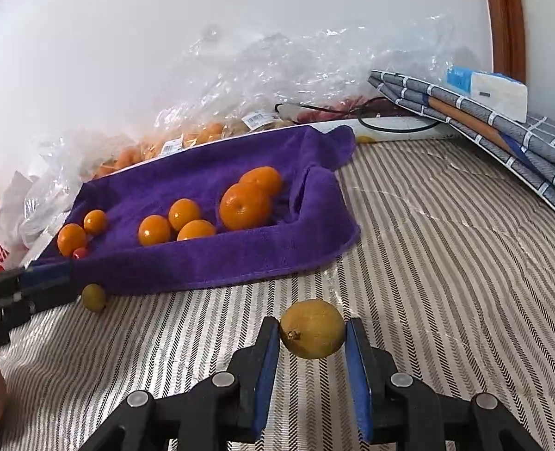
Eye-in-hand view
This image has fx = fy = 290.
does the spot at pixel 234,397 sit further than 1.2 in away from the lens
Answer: Yes.
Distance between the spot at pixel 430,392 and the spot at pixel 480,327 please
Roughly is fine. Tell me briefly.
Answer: roughly 4 in
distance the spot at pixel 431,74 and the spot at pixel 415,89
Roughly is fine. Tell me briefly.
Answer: Somewhere around 7 in.
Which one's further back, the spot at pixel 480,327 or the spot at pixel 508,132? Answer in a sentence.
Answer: The spot at pixel 508,132 is more distant.
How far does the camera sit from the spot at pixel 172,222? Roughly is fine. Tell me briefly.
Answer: Estimated at 10 in.
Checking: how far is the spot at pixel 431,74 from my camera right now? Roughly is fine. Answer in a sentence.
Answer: The depth is 15 in.
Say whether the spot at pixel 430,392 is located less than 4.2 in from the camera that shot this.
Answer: Yes.
